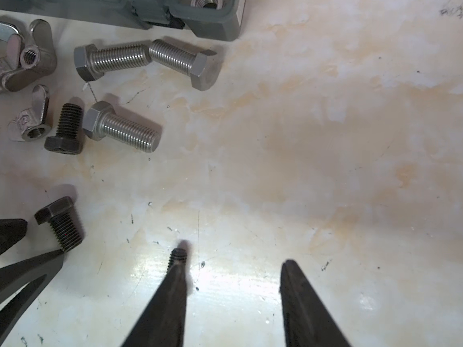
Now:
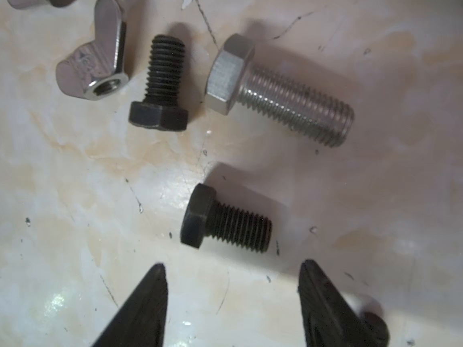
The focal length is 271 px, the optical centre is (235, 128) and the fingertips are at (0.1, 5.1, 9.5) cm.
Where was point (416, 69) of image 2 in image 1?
[188, 113]
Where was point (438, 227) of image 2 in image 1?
[207, 191]
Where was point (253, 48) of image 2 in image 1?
[111, 107]
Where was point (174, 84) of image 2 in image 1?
[73, 128]
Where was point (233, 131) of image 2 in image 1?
[107, 153]
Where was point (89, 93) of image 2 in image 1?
[25, 136]
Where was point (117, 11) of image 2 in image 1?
[43, 92]
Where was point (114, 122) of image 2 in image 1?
[41, 155]
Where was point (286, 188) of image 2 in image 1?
[135, 182]
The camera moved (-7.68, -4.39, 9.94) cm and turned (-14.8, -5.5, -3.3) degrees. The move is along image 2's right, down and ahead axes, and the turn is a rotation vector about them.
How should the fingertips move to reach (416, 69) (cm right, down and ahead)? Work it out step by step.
Same point in image 1: (188, 113)
Lens distortion: small
With the camera's turn undone = (188, 113) rotated by (14.8, 5.5, 3.3) degrees = (216, 39)
Disparity in x = 216 - 416 = -200 px
Pixels from centre = 216 - 235 = -19 px
Depth = (focal length * move right - pixels from centre * move ahead) / disparity = (271 * (-7.68) - (-19) * 9.94) / (-200) = (-2081.28 - (-188.86)) / (-200) = -1892.42 / (-200) = 9.5 cm
Right of the camera ≈ 6.3 cm
Down from the camera ≈ -1.9 cm
From the fingertips = (right, down, depth) - fingertips = (6.3, -1.9, 9.5) - (0.1, 5.1, 9.5) = (6.2, -7.0, 0.0) cm
Between the fingers? no
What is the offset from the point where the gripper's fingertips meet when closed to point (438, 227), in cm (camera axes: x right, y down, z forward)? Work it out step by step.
Same point in image 1: (207, 191)
Lens distortion: small
With the camera's turn undone = (207, 191) rotated by (14.8, 5.5, 3.3) degrees = (232, 119)
Disparity in x = 232 - 438 = -206 px
Pixels from centre = 232 - 235 = -3 px
Depth = (focal length * move right - pixels from centre * move ahead) / disparity = (271 * (-7.68) - (-3) * 9.94) / (-206) = (-2081.28 - (-29.82)) / (-206) = -2051.46 / (-206) = 10.0 cm
Right of the camera ≈ 7.5 cm
Down from the camera ≈ 3.4 cm
From the fingertips = (right, down, depth) - fingertips = (7.5, 3.4, 10.0) - (0.1, 5.1, 9.5) = (7.4, -1.7, 0.5) cm
Between the fingers? no
